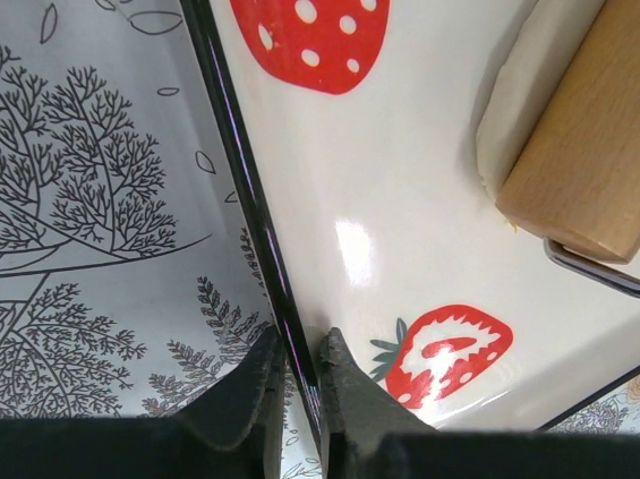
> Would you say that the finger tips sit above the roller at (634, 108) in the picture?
No.
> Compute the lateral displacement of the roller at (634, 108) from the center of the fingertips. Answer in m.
0.091 m right, approximately.
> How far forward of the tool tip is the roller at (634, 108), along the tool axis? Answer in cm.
Approx. 3.8 cm.
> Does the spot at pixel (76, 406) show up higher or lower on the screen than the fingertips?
In the image, the spot at pixel (76, 406) appears lower than the fingertips.
